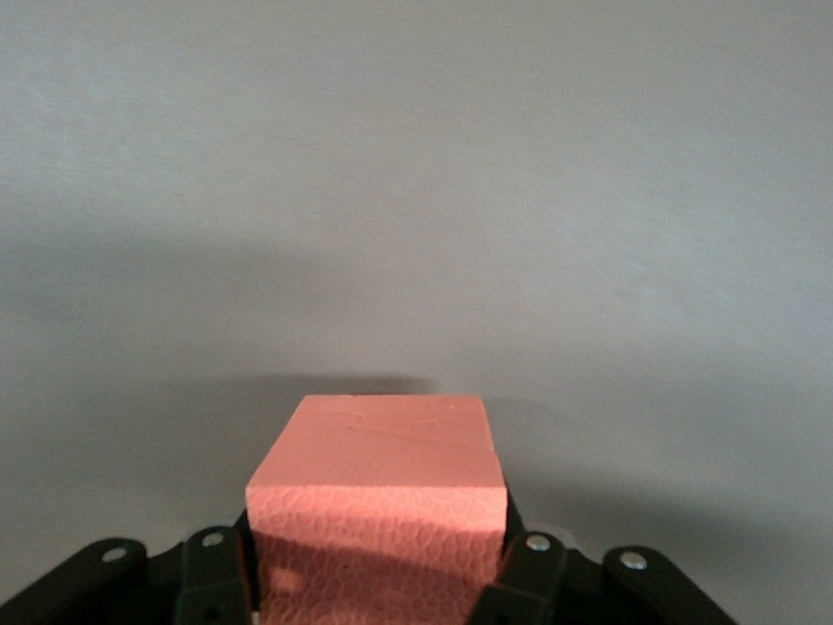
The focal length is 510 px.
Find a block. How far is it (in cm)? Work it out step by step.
Position in the image: (378, 494)
Endpoints: (247, 510), (505, 510)
Span in the image = 505 - 247 = 258 px
True span ≈ 6.1 cm
Depth = focal length · true span / span in the image = 510 · 6.1 / 258 = 12.1 cm
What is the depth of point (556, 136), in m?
0.195
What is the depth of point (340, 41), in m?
0.186
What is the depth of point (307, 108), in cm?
18.8
